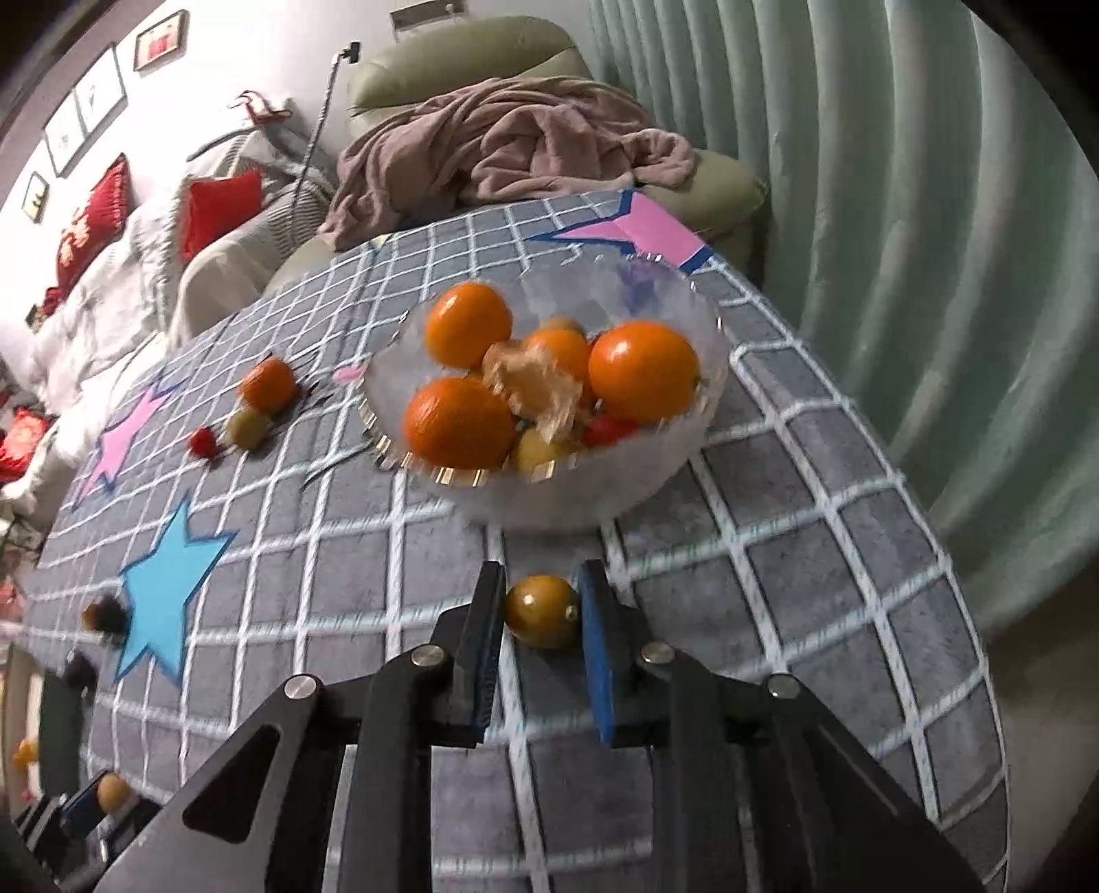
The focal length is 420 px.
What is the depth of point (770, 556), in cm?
12.1
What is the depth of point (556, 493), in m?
0.111
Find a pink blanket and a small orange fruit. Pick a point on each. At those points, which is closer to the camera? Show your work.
Pink blanket: pixel (516, 137), depth ≈ 57.7 cm
Small orange fruit: pixel (455, 423), depth ≈ 11.8 cm
Compare the depths: 11.8 < 57.7
Answer: small orange fruit
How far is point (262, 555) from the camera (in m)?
0.161
